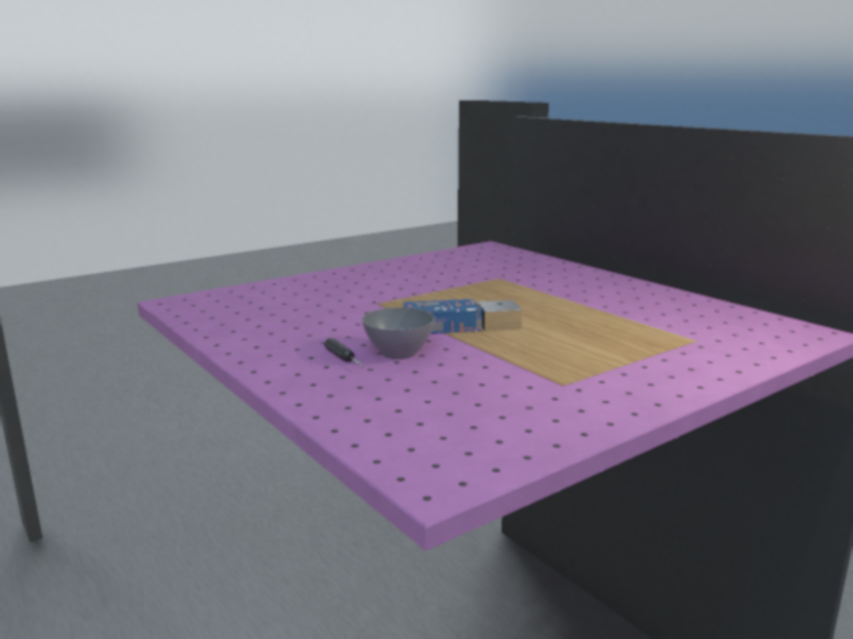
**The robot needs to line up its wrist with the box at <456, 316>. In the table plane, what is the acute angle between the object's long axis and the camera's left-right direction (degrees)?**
8 degrees

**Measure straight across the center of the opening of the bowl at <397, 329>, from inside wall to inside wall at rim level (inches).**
4 in

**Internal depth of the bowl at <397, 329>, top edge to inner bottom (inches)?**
2 in

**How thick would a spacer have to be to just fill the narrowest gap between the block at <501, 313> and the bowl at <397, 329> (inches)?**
5 in

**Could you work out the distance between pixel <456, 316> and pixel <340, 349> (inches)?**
8 in

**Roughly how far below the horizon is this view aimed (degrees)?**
18 degrees

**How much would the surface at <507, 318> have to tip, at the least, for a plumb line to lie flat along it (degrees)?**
0 degrees

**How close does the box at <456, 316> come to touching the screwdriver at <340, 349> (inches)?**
5 in

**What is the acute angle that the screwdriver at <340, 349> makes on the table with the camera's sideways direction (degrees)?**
58 degrees

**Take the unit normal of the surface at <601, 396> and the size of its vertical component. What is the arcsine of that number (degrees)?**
90 degrees

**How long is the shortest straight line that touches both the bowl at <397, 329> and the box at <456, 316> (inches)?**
1 in

